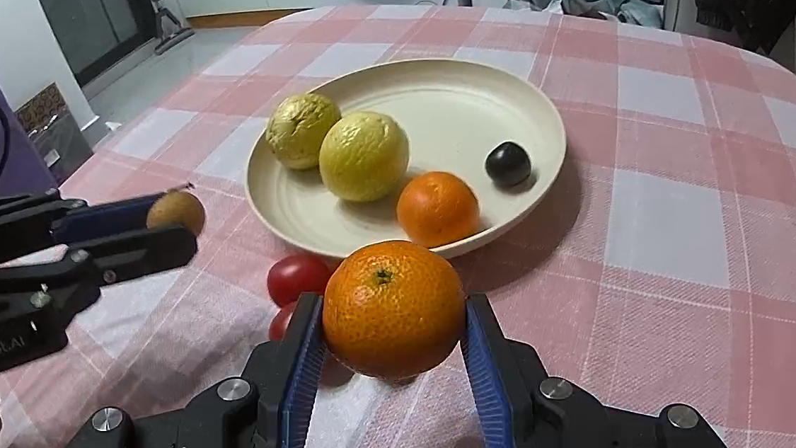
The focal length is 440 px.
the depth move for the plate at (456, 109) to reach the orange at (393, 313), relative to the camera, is closer
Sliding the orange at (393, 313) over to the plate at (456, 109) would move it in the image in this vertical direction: up.
